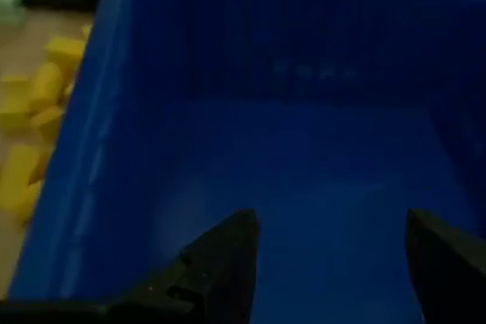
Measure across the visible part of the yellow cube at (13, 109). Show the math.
Real span ~ 4.1 cm
Edges: (13, 97), (13, 132)
Span in pixels = 132 - 97 = 35 px
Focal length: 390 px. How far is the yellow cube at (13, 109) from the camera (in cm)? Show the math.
Distance from the camera = focal length * real span / span in pixels = 390 * 4.1 / 35 = 45.7 cm
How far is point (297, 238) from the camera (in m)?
0.432
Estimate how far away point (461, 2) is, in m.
0.445
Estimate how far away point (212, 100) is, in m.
0.523
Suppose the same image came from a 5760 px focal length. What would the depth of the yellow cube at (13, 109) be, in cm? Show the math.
Distance from the camera = focal length * real span / span in pixels = 5760 * 4.1 / 35 = 674.7 cm
